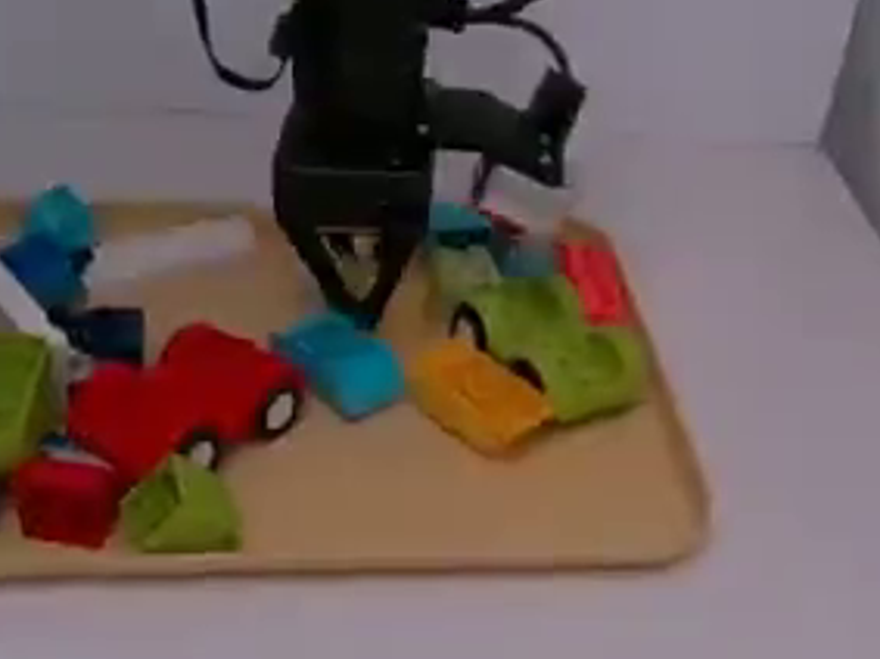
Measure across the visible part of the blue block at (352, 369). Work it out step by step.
Real size ≈ 5.7 cm
Endpoints: (306, 323), (390, 407)
Size in pixels = √((390 − 306)² + (407 − 323)²) = 119 px
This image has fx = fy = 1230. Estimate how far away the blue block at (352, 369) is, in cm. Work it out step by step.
Distance from the camera = focal length × real size ÷ size in pixels = 1230 × 5.7 ÷ 119 = 58.9 cm
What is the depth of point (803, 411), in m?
0.602
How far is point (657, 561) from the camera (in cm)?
50.2
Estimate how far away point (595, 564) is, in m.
0.499
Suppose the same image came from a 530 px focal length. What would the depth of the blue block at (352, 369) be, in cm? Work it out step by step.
Distance from the camera = focal length × real size ÷ size in pixels = 530 × 5.7 ÷ 119 = 25.4 cm
